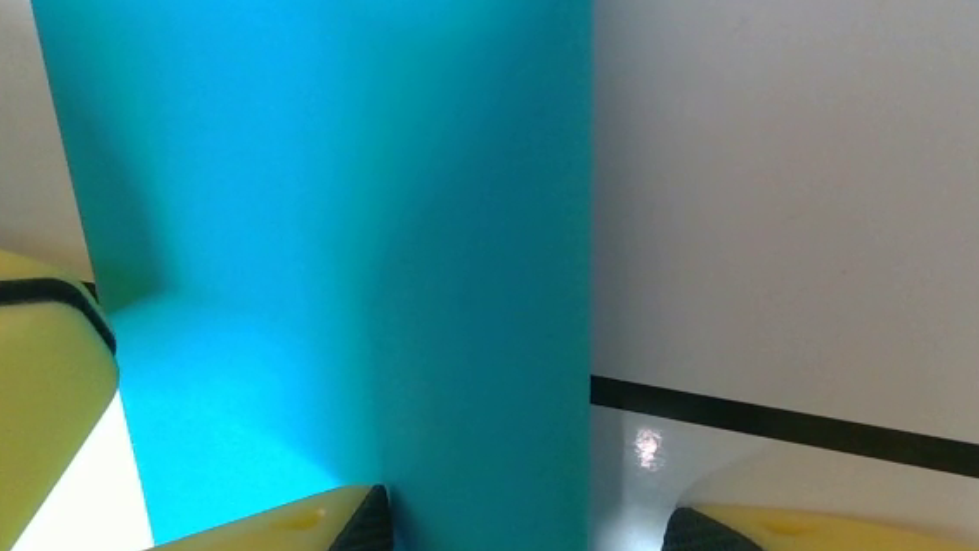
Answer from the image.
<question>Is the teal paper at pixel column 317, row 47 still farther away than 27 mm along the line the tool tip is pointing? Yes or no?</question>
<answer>No.</answer>
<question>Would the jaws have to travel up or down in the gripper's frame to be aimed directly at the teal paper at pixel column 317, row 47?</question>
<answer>Up.</answer>
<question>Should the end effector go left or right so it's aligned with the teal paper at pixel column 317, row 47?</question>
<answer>Left.</answer>
